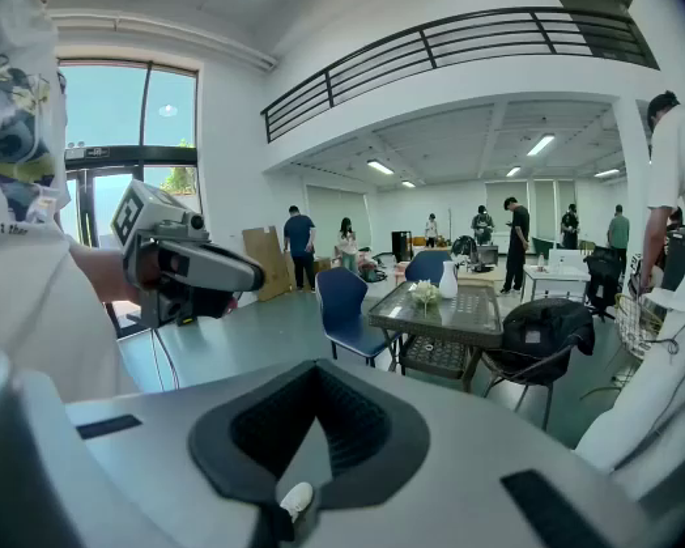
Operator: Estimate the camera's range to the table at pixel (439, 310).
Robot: 96.4 centimeters
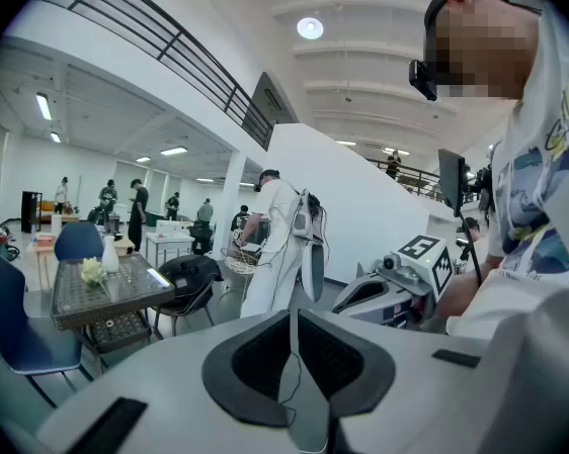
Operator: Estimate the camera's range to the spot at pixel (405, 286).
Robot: 16.5 centimeters
